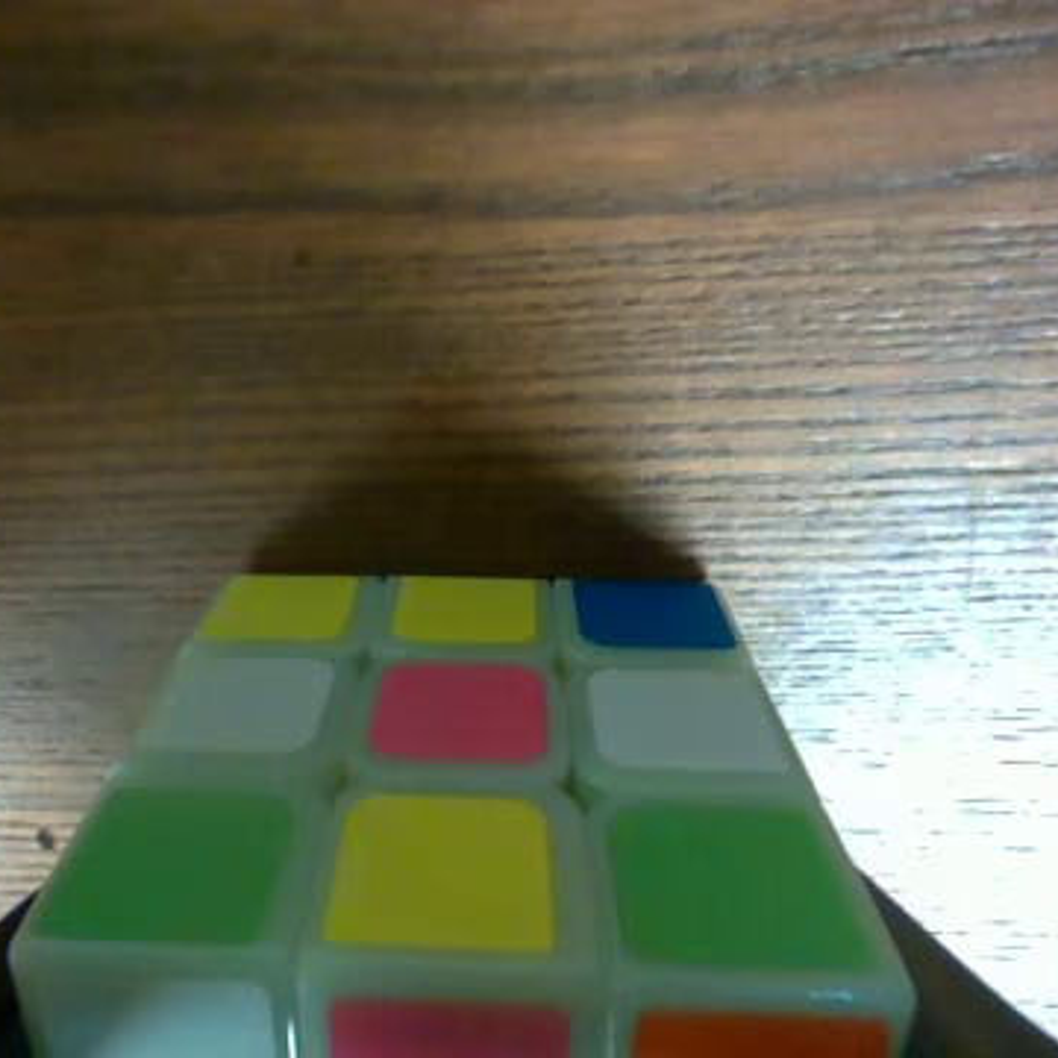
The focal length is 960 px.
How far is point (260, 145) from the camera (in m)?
0.096
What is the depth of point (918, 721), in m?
0.113
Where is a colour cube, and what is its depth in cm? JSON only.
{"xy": [459, 841], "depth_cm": 6.8}
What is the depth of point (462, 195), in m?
0.096
